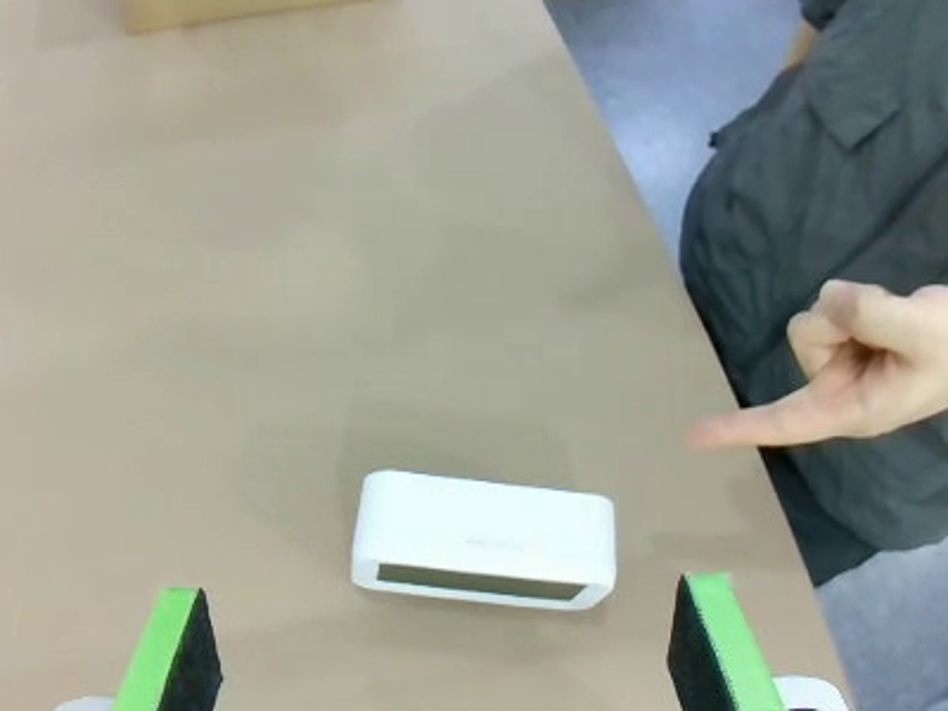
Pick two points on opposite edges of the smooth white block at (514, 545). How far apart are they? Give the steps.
Physical size ≈ 13.3 cm
Opposite edges: (356, 528), (615, 556)
Size in the image = √((615 − 356)² + (556 − 528)²) = 261 px
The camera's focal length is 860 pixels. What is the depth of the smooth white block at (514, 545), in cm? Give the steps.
Distance = focal length × physical size / size in the image = 860 × 13.3 / 261 = 43.8 cm
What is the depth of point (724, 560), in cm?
50.3
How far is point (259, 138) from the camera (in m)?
0.627
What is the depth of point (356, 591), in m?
0.476
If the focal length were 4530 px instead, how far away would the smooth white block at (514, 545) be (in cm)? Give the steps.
Distance = focal length × physical size / size in the image = 4530 × 13.3 / 261 = 230.8 cm
